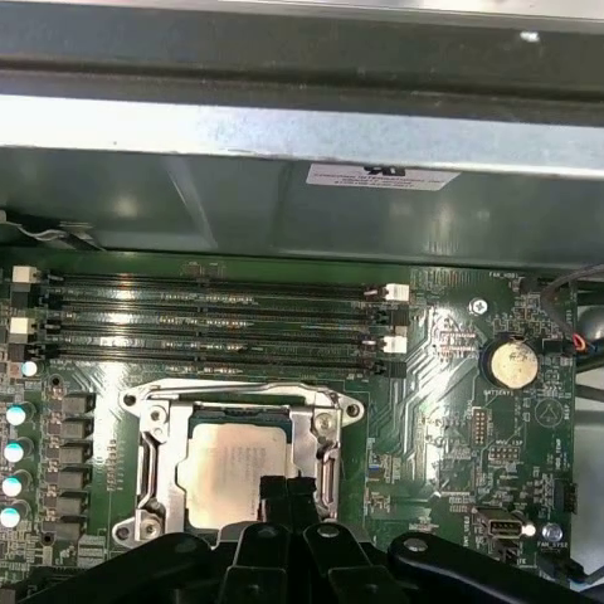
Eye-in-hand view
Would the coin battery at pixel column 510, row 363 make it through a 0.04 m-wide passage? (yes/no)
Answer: yes
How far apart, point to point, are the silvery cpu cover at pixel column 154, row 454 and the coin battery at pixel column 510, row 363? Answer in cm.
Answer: About 15.3 cm.
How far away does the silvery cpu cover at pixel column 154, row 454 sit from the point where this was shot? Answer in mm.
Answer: Depth: 205 mm.
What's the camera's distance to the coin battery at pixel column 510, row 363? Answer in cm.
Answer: Looks like 20.8 cm.
